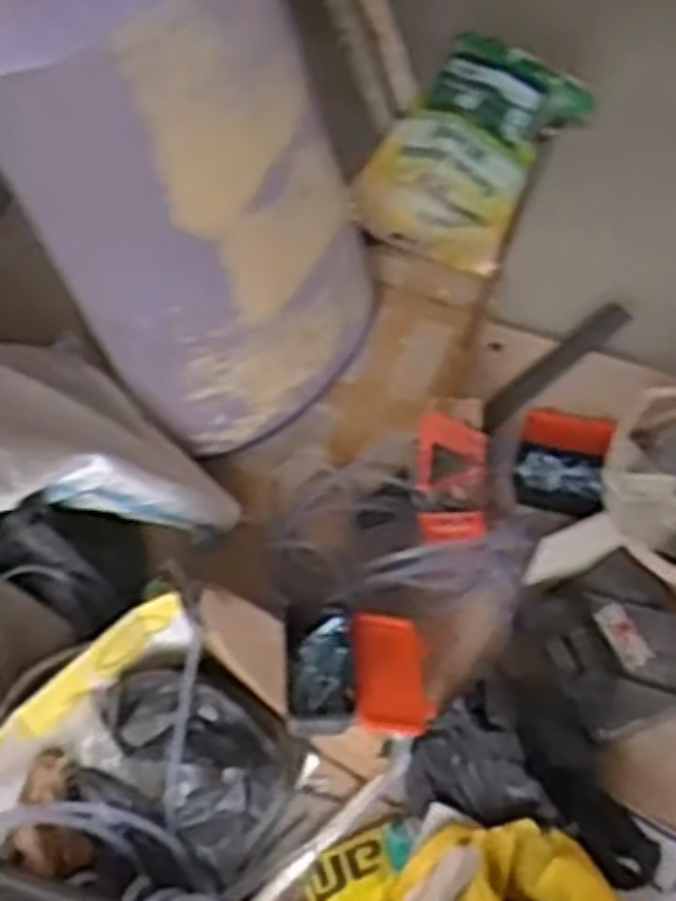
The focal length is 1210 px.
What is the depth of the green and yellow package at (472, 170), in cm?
191.3
